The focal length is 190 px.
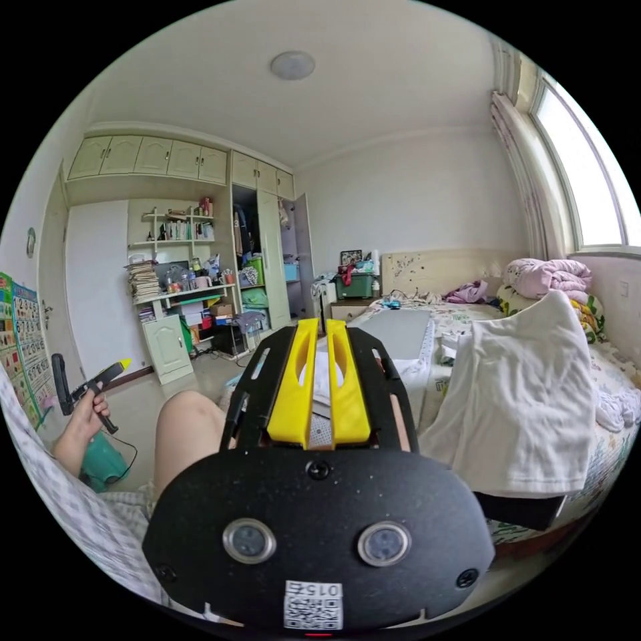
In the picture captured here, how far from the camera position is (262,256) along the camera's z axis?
251.3 cm

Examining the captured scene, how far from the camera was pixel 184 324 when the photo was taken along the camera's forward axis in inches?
75.66

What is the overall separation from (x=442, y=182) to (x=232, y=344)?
11.148 ft

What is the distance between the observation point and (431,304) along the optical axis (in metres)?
1.817

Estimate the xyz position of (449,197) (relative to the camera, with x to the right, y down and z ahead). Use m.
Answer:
(1.619, -1.638, 1.752)

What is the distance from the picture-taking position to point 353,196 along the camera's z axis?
2422mm

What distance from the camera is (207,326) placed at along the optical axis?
2254 millimetres

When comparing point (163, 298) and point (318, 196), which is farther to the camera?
point (318, 196)

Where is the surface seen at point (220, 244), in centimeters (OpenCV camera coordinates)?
(-141.5, -112.1, 225.7)

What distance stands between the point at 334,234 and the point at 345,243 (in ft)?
0.798

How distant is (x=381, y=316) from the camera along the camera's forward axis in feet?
4.980

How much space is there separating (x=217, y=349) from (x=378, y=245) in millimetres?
2697

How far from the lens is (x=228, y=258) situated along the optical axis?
222.3 cm

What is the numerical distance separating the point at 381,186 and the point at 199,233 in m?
2.647

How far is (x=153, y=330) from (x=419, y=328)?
2368mm

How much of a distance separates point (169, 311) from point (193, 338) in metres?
0.451

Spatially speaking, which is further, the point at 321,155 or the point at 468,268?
the point at 321,155

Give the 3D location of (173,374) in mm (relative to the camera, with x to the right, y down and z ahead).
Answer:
(-1642, 533, 1674)

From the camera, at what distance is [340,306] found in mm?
2341

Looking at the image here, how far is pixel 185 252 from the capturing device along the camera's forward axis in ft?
6.896

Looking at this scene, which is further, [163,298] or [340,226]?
[340,226]

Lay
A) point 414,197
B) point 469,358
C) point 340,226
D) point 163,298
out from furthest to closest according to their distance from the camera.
point 340,226
point 414,197
point 163,298
point 469,358

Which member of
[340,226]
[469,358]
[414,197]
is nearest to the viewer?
[469,358]
